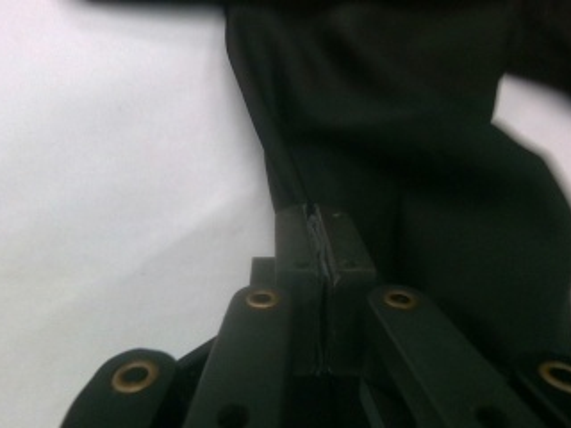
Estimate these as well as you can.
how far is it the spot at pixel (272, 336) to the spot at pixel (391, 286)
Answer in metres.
~0.028 m
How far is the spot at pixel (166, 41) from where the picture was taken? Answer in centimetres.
About 15.2 cm.
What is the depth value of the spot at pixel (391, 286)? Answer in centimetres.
I'd estimate 7.7 cm.
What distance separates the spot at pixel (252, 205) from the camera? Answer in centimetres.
It's about 12.8 cm away.
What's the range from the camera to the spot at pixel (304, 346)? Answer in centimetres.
The camera is 7.9 cm from the spot at pixel (304, 346).
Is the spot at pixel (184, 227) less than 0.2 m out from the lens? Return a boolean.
True
